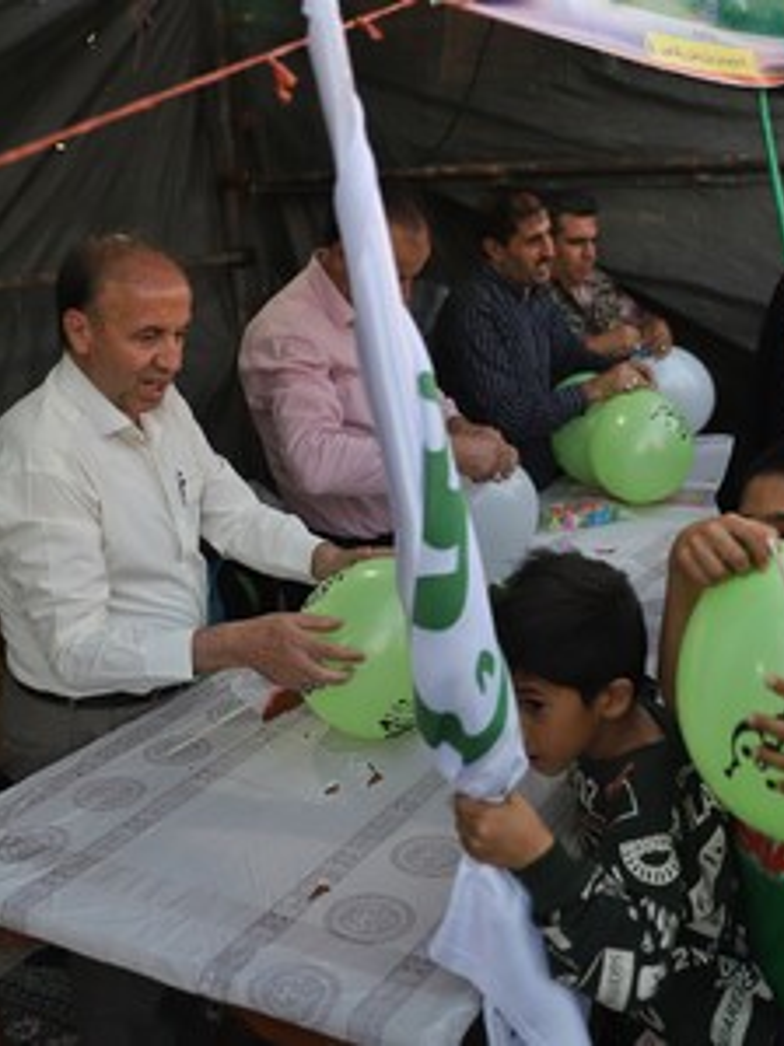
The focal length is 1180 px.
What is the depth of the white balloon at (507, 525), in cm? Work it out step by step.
Opposite edges: (473, 483), (500, 584)
Physical span ≈ 26.9 cm
Span in pixels = √((500 − 473)² + (584 − 483)²) = 105 px
Depth = focal length × physical span ÷ span in pixels = 1180 × 26.9 ÷ 105 = 302.3 cm
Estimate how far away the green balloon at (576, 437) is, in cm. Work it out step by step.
Opposite edges: (572, 375), (573, 481)
Physical span ≈ 34.4 cm
Span in pixels = √((573 − 572)² + (481 − 375)²) = 106 px
Depth = focal length × physical span ÷ span in pixels = 1180 × 34.4 ÷ 106 = 382.9 cm
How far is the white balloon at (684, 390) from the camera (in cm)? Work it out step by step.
Opposite edges: (648, 357), (707, 426)
Physical span ≈ 33.3 cm
Span in pixels = √((707 − 648)² + (426 − 357)²) = 91 px
Depth = focal length × physical span ÷ span in pixels = 1180 × 33.3 ÷ 91 = 431.8 cm
